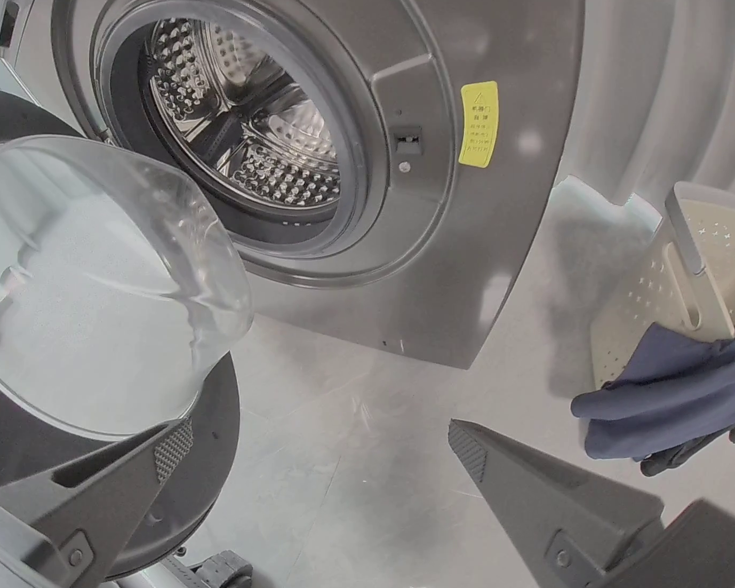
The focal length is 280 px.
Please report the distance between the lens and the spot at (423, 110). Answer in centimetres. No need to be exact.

15cm

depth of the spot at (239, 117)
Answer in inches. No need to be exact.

19in

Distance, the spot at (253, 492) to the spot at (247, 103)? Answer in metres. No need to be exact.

0.82m

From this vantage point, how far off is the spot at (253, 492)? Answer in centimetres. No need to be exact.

47cm

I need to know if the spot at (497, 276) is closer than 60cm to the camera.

Yes

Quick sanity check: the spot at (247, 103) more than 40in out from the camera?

No

